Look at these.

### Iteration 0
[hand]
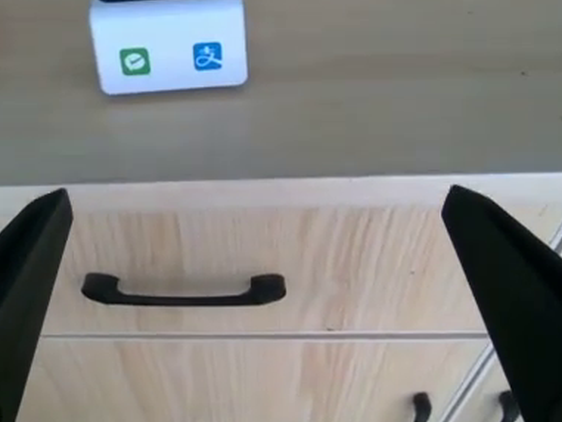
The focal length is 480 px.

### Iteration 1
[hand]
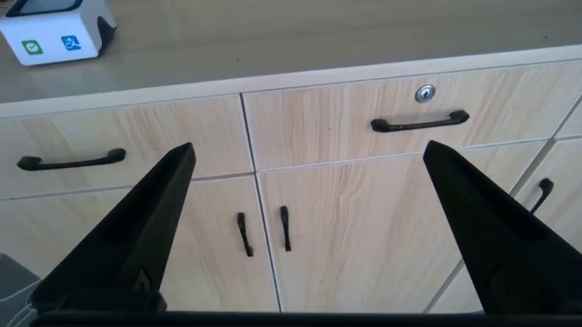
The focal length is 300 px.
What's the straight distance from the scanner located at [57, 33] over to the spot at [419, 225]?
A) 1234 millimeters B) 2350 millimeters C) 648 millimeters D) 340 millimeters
C)
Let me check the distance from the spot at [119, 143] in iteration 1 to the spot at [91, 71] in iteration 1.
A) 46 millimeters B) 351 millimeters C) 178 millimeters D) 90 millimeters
D)
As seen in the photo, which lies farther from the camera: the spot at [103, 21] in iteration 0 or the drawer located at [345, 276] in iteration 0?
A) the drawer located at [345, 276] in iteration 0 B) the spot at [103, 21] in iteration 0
A)
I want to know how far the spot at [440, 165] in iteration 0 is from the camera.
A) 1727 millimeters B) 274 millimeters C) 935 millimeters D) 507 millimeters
B)
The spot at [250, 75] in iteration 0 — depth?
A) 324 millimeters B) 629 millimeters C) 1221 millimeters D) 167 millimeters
A)
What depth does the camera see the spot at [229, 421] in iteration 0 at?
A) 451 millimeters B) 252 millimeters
A)
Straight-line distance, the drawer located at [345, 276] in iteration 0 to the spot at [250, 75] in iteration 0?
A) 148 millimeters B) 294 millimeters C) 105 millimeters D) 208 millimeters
A)
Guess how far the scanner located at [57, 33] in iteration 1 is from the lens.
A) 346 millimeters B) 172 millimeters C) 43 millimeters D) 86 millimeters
A)
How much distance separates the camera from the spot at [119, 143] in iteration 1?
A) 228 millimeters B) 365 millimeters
B)
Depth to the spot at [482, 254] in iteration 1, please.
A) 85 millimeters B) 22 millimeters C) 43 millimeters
A)
